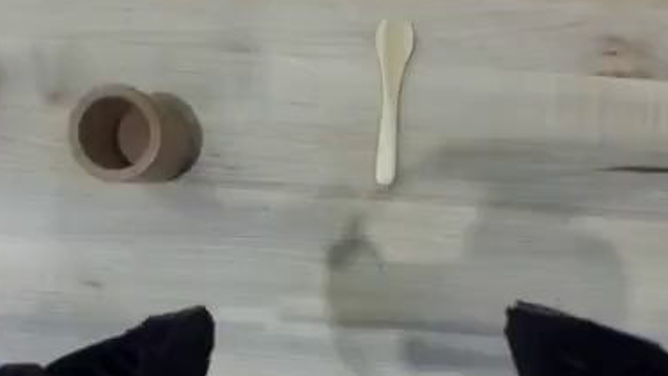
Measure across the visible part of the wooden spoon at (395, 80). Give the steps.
Actual size ≈ 10.3 cm
Edge pixels: (395, 20), (395, 178)
Size in the image = 178 − 20 = 158 px
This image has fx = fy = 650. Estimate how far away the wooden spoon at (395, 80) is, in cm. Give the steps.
Distance from the camera = focal length × actual size / size in the image = 650 × 10.3 / 158 = 42.4 cm
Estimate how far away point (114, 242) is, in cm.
45.5
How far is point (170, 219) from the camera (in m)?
0.451
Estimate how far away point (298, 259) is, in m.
0.450
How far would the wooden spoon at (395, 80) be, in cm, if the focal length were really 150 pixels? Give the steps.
Distance from the camera = focal length × actual size / size in the image = 150 × 10.3 / 158 = 9.8 cm
